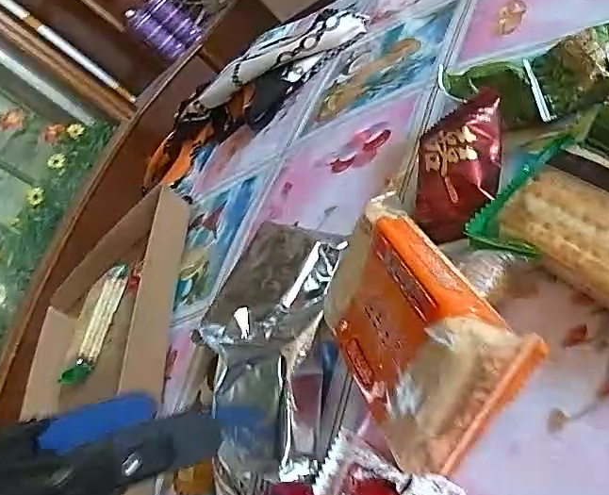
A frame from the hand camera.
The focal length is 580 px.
(1) Give the depth of the spot at 371,165 relative to the camera. A rough figure will do.
Solution: 349mm
(2) What's the distance from my viewpoint to the spot at 119,308? A rough figure will do.
Solution: 509mm
(3) Tell me how far into the scene the spot at 99,91 sits, measured from the camera. A rough figure will do.
Solution: 1521mm
(4) What distance is the spot at 430,420 from the camera at? A rough figure will do.
Solution: 173mm
